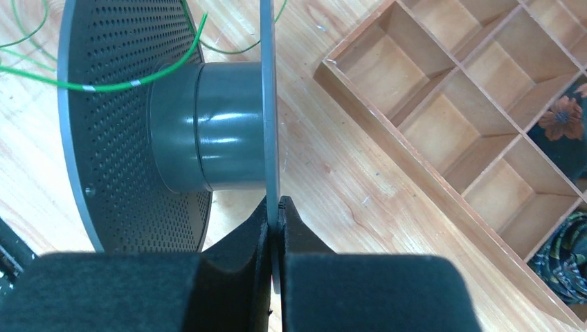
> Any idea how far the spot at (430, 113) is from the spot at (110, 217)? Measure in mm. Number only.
300
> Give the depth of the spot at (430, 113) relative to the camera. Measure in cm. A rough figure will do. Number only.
31
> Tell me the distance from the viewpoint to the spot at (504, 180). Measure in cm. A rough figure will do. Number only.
32
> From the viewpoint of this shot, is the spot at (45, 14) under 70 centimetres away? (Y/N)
Y.
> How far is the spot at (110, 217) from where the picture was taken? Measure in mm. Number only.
116
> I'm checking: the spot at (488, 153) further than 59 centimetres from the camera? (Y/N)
N.
